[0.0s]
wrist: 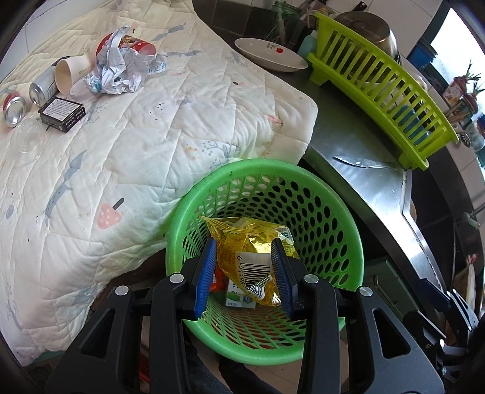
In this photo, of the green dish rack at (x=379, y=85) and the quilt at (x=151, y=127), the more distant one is the green dish rack.
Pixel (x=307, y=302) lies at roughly 6.7 cm from the camera.
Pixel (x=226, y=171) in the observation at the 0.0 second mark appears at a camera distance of 23.4 cm.
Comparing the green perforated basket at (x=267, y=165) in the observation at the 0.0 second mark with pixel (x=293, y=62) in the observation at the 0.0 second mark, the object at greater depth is pixel (x=293, y=62) in the observation at the 0.0 second mark.
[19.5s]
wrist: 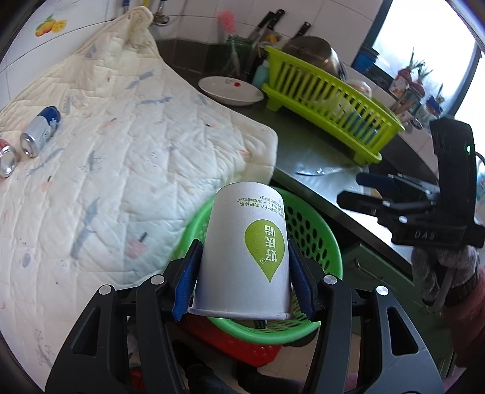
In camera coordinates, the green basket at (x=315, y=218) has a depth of 34.3 cm.
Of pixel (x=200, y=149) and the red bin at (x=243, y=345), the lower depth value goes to pixel (x=200, y=149).
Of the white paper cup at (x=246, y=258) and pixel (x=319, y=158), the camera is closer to the white paper cup at (x=246, y=258).
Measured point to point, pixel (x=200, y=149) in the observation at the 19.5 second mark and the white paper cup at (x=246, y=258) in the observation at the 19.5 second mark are 24.9 cm apart.
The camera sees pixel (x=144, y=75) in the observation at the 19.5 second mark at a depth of 36.9 cm.
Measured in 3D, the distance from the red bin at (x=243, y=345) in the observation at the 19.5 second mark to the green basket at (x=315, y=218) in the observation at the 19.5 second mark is 36.6 cm.
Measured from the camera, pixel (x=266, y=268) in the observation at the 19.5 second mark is 8.7 cm away.
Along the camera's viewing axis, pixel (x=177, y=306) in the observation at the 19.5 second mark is 6.7 cm out.
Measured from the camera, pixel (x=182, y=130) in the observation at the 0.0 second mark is 19.9 cm away.
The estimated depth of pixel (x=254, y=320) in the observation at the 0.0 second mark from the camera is 28.2 cm.
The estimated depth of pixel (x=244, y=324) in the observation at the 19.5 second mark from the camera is 25.4 cm.
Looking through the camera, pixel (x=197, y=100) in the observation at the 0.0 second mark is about 22.7 cm away.
